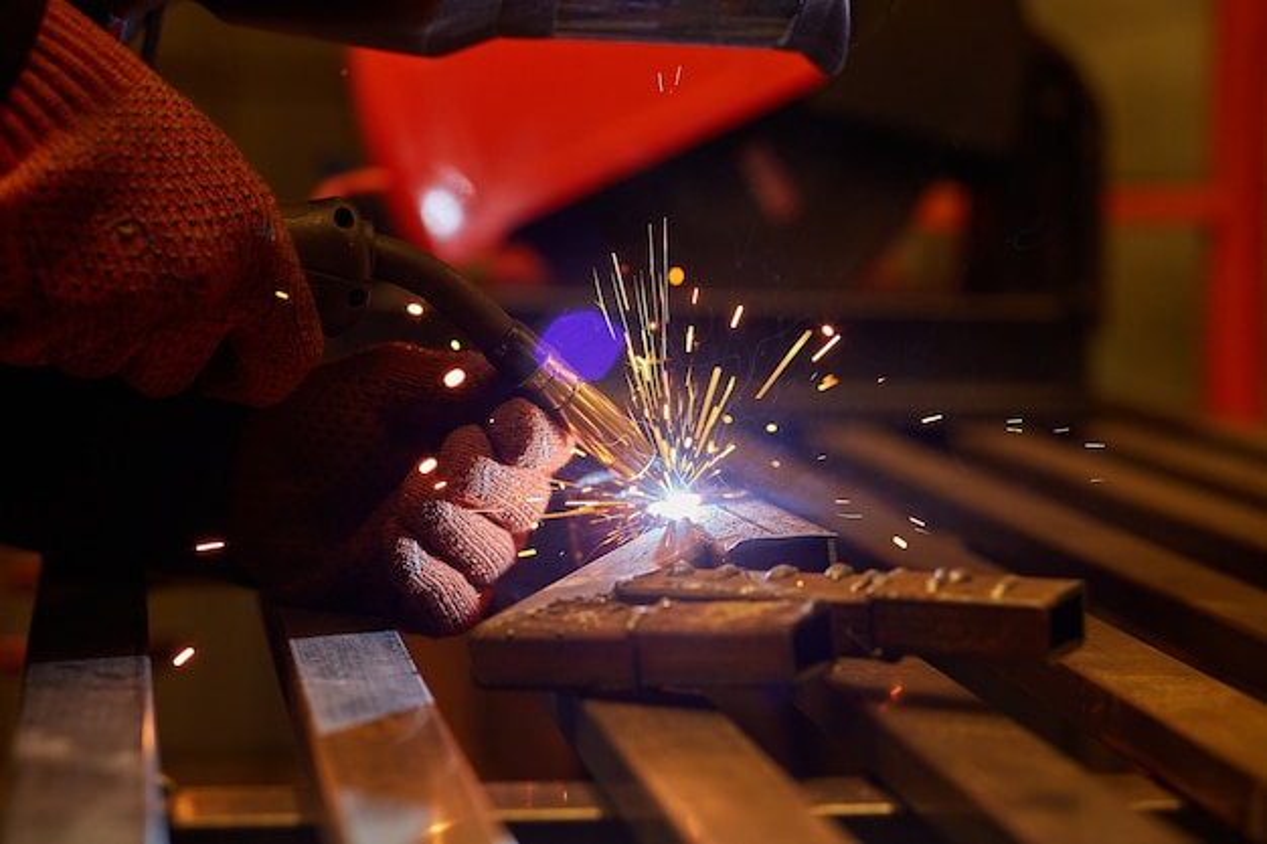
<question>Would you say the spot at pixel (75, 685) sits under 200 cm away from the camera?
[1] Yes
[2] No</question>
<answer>1</answer>
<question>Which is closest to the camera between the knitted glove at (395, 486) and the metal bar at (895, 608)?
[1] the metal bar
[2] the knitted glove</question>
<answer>1</answer>
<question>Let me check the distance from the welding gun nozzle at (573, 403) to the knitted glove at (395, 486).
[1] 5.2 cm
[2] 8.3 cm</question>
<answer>2</answer>
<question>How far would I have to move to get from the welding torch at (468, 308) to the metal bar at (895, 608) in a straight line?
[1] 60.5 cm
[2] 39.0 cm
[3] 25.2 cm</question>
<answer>3</answer>
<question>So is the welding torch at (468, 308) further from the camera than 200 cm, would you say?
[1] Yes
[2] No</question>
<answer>2</answer>
